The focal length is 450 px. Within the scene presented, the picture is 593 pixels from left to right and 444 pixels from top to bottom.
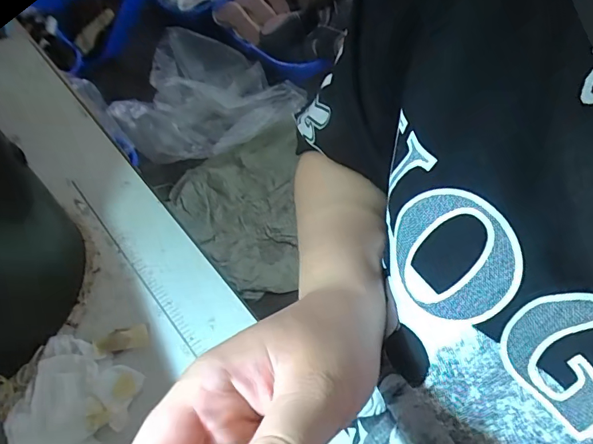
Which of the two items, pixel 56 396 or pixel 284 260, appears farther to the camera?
pixel 284 260

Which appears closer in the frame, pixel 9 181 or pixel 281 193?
pixel 9 181

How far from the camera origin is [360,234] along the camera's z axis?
27.8 centimetres

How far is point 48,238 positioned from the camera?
1.326 ft

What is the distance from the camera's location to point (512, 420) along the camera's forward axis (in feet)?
0.64

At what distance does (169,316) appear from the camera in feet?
1.39

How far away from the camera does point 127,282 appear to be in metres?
0.44

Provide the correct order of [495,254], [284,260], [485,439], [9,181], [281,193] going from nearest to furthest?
[495,254] < [485,439] < [9,181] < [284,260] < [281,193]

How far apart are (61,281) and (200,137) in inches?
40.64

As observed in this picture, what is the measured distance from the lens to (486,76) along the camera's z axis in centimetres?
17.5

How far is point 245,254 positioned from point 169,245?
811mm

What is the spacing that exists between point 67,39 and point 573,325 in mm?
1638

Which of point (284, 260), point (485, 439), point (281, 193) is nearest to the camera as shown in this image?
point (485, 439)

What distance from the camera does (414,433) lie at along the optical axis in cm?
27.2

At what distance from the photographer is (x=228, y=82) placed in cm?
146.4

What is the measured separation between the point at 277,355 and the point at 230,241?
1134 millimetres

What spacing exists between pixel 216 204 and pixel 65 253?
91.0 cm

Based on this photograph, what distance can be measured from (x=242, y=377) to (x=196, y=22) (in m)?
1.67

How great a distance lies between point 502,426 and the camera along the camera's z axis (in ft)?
0.65

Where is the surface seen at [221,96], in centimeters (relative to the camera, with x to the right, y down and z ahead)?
(-24.8, -41.4, 146.8)

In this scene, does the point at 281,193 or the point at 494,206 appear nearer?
the point at 494,206

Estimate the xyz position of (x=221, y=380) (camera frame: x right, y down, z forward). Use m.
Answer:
(-0.028, 0.058, 0.164)

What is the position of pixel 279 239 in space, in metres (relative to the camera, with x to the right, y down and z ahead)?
(-0.052, 0.052, 1.319)
